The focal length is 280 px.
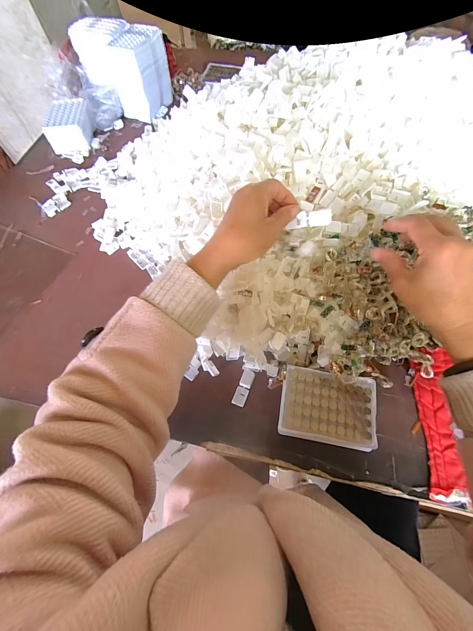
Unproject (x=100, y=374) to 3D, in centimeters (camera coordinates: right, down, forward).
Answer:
(-12.4, 5.4, 25.7)

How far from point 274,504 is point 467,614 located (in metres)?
0.139

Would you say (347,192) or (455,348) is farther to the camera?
(347,192)

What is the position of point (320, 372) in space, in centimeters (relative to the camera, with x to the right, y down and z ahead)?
(12.5, 8.4, 41.9)

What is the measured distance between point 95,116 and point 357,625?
1.039 meters

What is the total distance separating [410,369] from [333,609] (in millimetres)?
358

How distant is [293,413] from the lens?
39.4 centimetres

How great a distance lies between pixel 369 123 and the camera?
0.477 metres

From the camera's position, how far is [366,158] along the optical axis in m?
0.476

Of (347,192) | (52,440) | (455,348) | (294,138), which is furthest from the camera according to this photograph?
(347,192)

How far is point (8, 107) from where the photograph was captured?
3.192 ft

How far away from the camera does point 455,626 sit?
167mm

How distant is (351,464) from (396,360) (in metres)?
0.175

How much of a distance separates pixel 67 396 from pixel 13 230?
0.576 meters

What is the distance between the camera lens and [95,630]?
138 millimetres

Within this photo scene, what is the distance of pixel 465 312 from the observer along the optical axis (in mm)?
263

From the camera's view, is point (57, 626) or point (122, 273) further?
point (122, 273)

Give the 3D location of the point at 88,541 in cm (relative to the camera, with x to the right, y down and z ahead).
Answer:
(-9.7, 14.9, 18.6)

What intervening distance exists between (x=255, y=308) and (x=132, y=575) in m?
0.320

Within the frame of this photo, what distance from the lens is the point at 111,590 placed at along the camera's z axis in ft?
0.502

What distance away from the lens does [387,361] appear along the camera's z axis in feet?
1.358

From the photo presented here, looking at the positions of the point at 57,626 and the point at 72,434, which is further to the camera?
the point at 72,434

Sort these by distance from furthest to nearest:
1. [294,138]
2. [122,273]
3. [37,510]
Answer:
[122,273], [294,138], [37,510]
